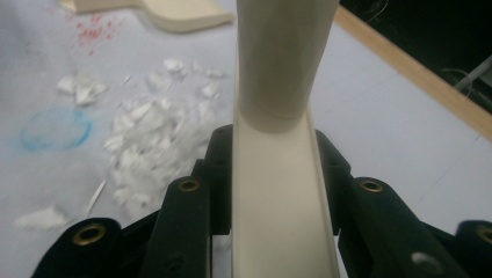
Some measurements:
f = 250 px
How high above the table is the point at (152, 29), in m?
around 0.000 m
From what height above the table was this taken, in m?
around 0.186 m
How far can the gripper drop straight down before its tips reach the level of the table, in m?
around 0.094 m
